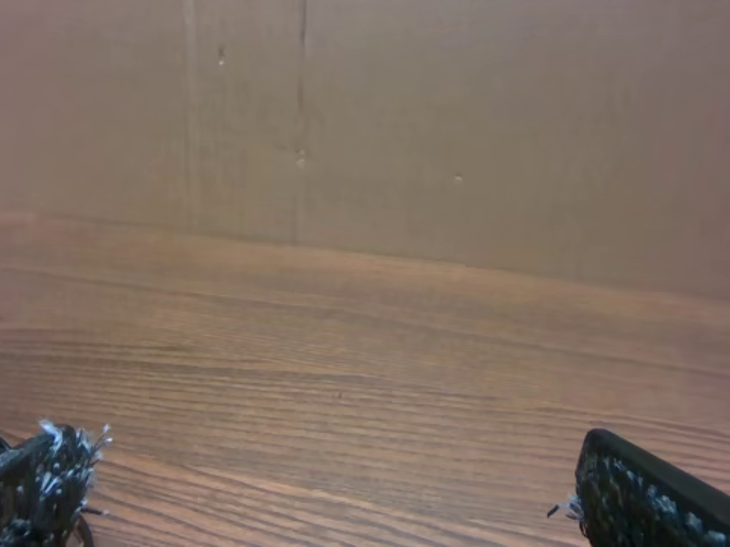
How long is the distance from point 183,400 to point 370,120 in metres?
0.376

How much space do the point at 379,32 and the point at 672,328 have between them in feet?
1.450

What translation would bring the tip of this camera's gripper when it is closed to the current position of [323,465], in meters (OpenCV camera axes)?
(-0.023, 0.092, 0.229)

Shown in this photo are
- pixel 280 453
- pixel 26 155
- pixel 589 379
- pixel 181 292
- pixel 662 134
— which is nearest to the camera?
pixel 280 453

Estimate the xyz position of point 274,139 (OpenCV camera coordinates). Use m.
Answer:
(-0.112, -0.166, 0.602)

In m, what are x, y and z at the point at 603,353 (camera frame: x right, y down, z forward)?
(0.223, 0.075, 0.474)

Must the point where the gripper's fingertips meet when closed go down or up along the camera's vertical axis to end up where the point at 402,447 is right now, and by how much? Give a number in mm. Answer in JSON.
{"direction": "down", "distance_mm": 86}

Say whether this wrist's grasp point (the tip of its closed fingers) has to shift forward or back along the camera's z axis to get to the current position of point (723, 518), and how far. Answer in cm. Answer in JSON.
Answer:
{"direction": "back", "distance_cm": 2.9}

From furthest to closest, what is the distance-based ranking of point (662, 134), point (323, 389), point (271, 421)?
point (662, 134) → point (323, 389) → point (271, 421)

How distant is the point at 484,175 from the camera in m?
0.586

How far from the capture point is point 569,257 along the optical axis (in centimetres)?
61.2

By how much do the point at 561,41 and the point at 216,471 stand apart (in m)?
0.520

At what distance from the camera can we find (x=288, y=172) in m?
0.616

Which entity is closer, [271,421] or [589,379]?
[271,421]

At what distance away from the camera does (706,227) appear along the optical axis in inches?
22.73

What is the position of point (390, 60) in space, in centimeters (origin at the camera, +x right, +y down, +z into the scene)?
(2.7, -23.8, 54.9)

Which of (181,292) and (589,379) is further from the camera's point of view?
(181,292)

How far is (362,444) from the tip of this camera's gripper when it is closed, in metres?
0.262

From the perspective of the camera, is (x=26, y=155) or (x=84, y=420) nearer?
(x=84, y=420)

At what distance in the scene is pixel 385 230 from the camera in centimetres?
62.9

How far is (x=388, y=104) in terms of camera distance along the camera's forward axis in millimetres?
569

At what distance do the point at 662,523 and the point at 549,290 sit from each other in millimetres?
534

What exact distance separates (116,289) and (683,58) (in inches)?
24.87

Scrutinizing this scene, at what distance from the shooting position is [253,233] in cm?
65.5

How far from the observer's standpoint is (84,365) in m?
0.392

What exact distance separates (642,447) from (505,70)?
1.279ft

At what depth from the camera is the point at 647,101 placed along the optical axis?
533mm
